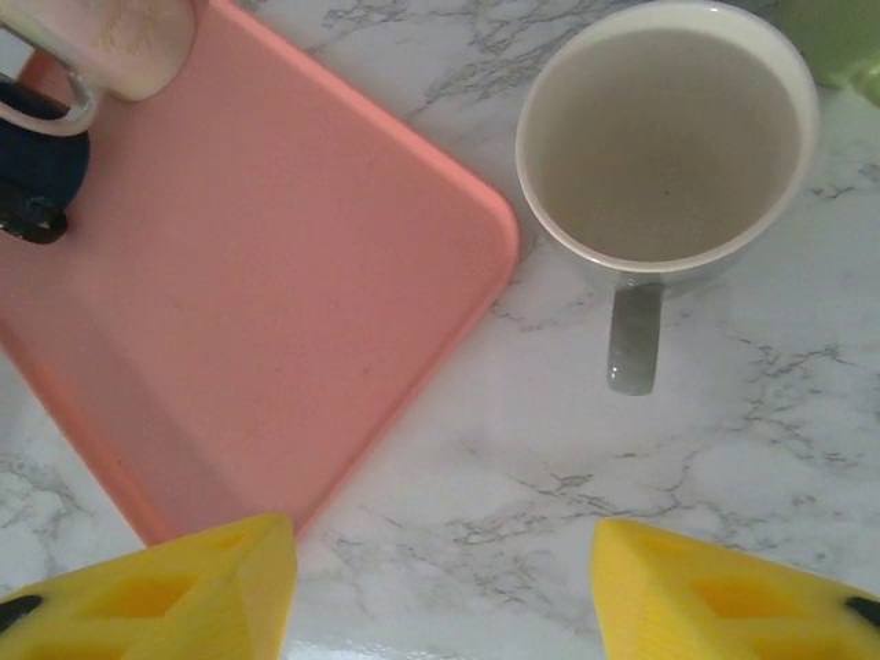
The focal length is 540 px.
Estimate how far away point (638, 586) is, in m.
0.072
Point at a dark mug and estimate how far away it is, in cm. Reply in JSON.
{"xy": [41, 165], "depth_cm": 34.1}
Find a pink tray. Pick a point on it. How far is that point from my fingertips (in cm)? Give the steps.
Where the fingertips would meet: pixel (443, 543), depth ≈ 9.3 cm
Pink tray: pixel (272, 261), depth ≈ 30.8 cm
Ahead = object depth - fingertip depth = 30.8 - 9.3 = 21.5 cm
Right of the fingertips ≈ -9.6 cm
Down from the fingertips ≈ -7.7 cm
Total distance = √(ahead² + right² + down²) = √(21.5² + (-9.6)² + (-7.7)²) = 24.8 cm
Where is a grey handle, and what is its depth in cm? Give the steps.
Location: (634, 343)
Edge pixels: (628, 393), (639, 287)
Size in the image = √((639 - 628)² + (393 - 287)²) = 107 px
Physical size ≈ 3.4 cm
Distance = focal length × physical size / size in the image = 540 × 3.4 / 107 = 17.2 cm
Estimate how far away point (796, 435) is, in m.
0.219
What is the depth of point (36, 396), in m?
0.338
